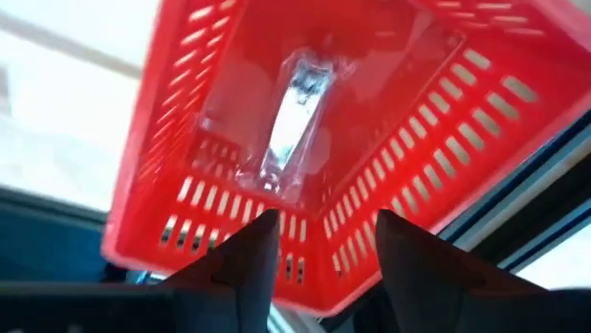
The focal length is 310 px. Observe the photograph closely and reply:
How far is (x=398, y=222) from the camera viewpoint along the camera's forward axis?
9.2 centimetres

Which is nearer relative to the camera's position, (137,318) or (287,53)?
(137,318)

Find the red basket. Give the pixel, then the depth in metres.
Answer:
[451, 120], 0.125 metres

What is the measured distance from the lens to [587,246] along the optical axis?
8.06 inches

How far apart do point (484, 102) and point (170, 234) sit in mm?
142

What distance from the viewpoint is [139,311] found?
1.38 inches

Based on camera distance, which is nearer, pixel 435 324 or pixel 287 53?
pixel 435 324

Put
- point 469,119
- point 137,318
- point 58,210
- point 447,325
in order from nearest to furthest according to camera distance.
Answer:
point 137,318 < point 447,325 < point 469,119 < point 58,210

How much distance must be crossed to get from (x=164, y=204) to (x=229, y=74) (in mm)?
68

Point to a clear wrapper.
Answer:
(294, 116)

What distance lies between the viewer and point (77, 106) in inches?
5.85

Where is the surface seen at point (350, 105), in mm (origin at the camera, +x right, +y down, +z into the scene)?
(26, -29, 147)

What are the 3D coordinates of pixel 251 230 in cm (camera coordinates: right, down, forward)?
(-1.2, 1.7, 8.5)

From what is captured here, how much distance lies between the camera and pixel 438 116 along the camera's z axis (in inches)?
5.21

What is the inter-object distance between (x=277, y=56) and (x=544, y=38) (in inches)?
3.60

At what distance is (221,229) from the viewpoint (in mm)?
157

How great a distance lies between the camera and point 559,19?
7.5 cm

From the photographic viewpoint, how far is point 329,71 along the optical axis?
0.136 metres
